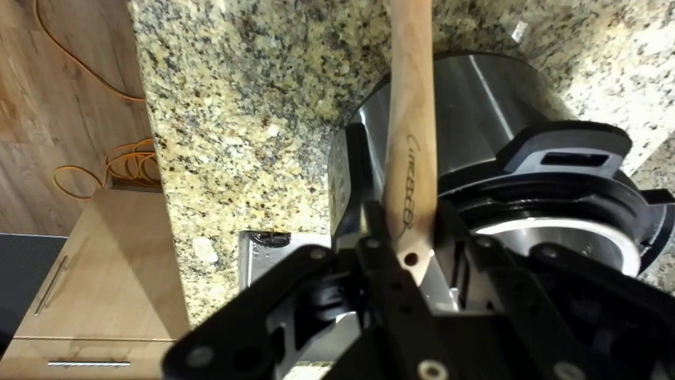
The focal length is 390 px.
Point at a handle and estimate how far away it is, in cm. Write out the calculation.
Position in the image: (61, 265)
Edges: (37, 315), (66, 255)
Size in pixels = sqrt((66 - 37)**2 + (315 - 255)**2) = 67 px
True size ~ 20.3 cm
Depth = focal length * true size / size in pixels = 390 * 20.3 / 67 = 118.2 cm
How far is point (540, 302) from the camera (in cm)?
9.1
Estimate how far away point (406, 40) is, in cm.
16.9
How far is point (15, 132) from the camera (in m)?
1.415
